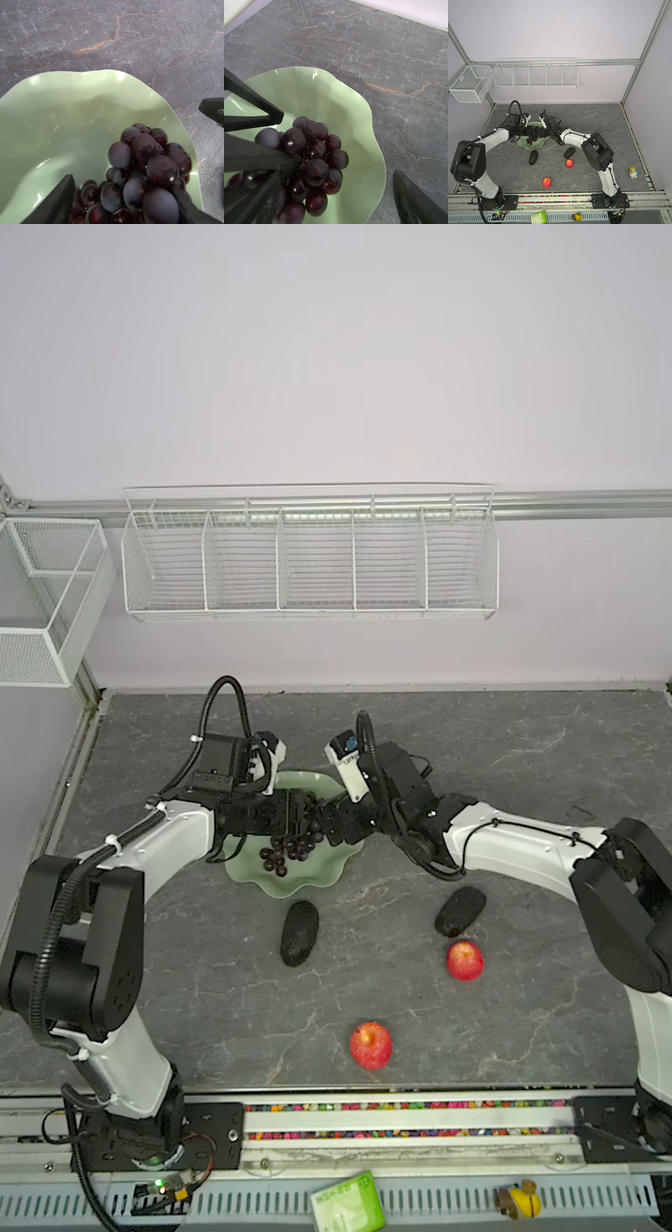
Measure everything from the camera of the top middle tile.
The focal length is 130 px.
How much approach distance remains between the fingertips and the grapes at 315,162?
1.1 cm

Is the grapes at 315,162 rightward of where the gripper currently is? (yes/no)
no

